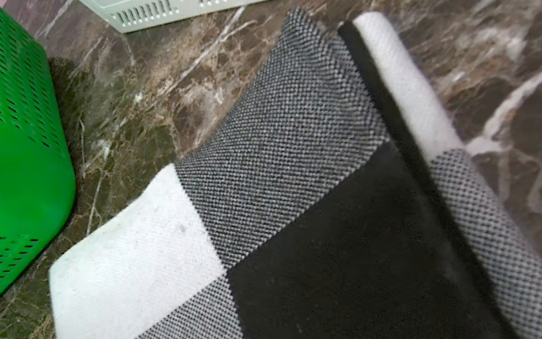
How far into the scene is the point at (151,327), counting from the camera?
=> Looks like 20.8 cm.
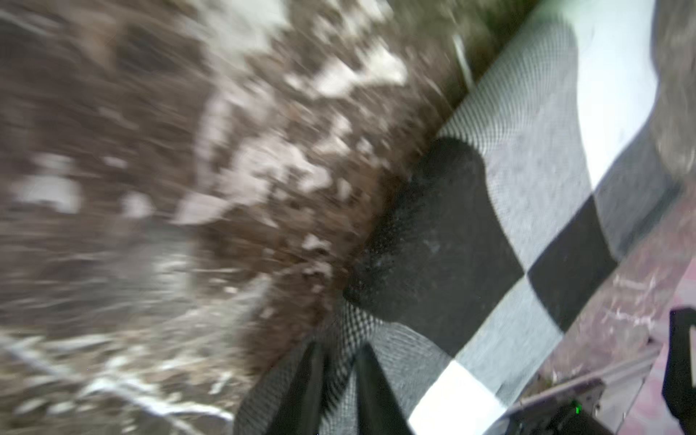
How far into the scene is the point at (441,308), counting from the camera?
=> Looks like 13.0 cm.
